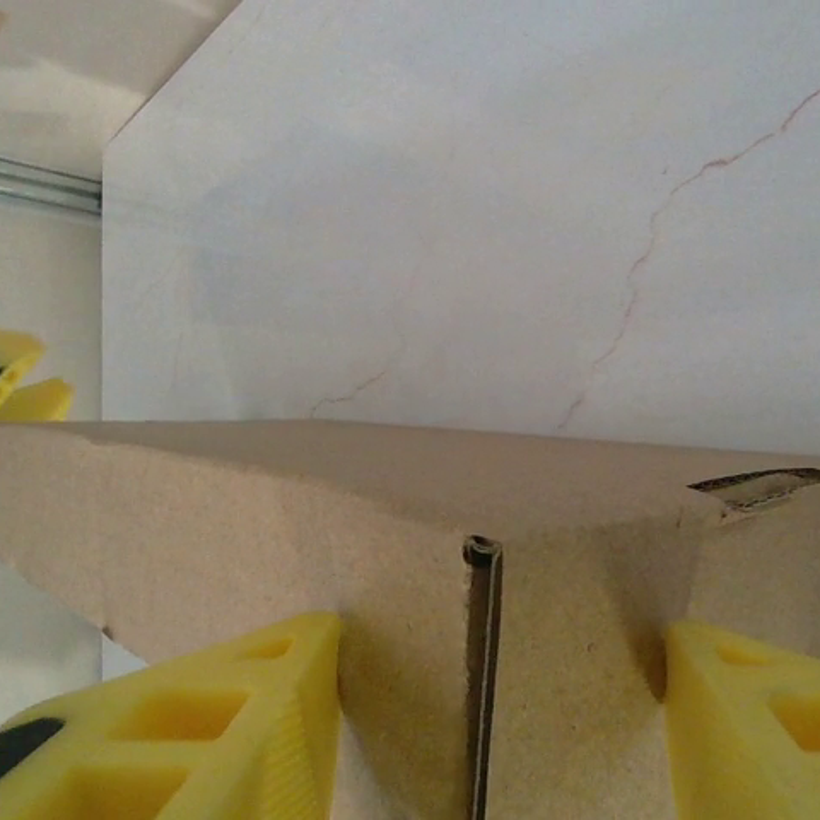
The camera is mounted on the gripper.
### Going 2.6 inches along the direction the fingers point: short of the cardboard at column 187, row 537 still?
no

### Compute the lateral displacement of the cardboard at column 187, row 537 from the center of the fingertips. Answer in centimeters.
left 6.3 centimeters

